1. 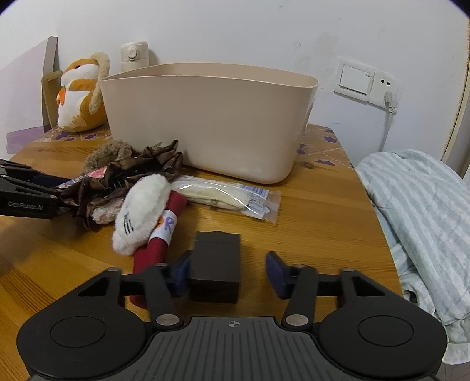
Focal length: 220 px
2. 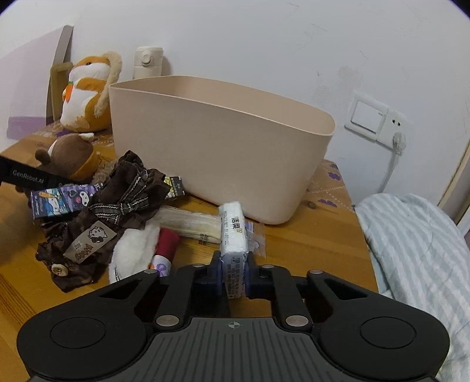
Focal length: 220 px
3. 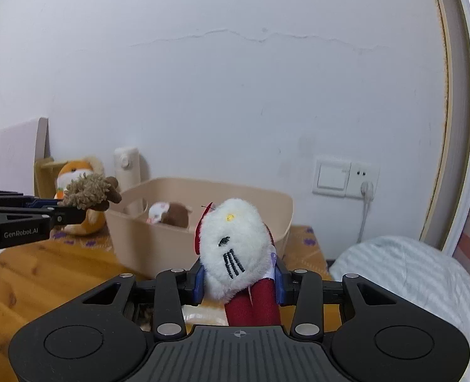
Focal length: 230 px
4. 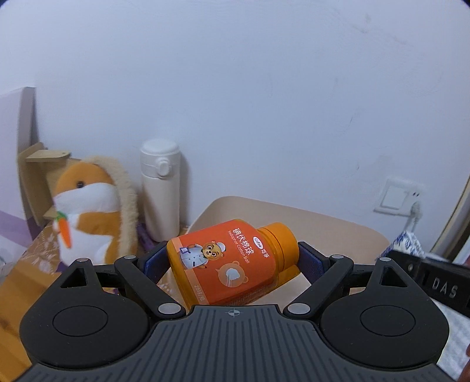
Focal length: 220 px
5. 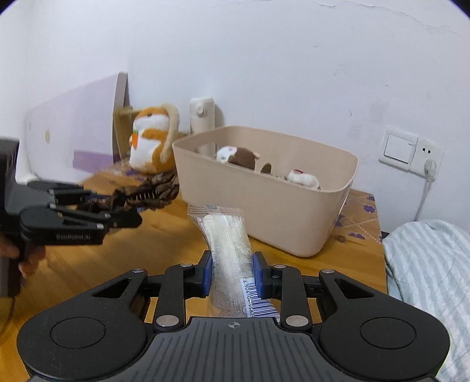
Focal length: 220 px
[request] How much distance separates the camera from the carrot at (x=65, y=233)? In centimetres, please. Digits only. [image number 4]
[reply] 23.6
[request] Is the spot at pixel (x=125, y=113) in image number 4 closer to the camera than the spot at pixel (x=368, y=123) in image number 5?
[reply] Yes.
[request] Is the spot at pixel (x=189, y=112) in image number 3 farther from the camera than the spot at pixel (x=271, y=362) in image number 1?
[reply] Yes.
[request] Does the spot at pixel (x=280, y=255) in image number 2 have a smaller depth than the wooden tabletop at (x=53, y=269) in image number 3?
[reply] Yes.
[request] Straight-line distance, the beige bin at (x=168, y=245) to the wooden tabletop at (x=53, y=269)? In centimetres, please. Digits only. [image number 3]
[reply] 28.0
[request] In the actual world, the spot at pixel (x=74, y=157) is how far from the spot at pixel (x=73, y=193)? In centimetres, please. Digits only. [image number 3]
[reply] 50.3
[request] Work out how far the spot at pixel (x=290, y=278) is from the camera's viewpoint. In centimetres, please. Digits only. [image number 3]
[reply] 9.8
